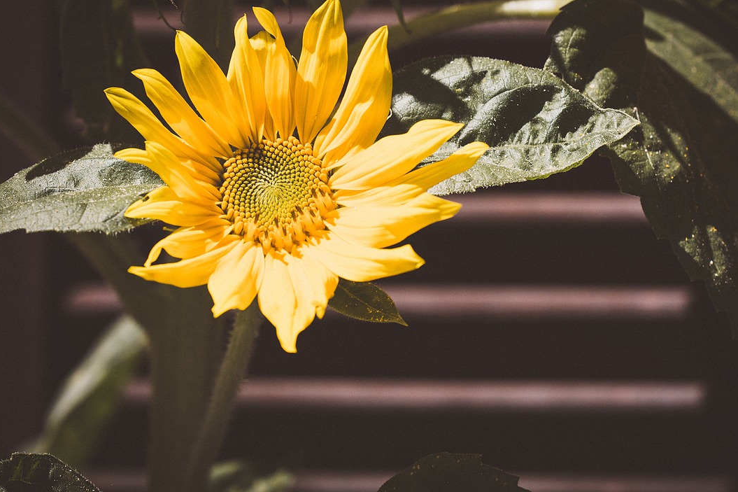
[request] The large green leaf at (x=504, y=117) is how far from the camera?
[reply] around 14.8 inches
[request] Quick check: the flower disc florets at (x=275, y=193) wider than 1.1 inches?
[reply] yes
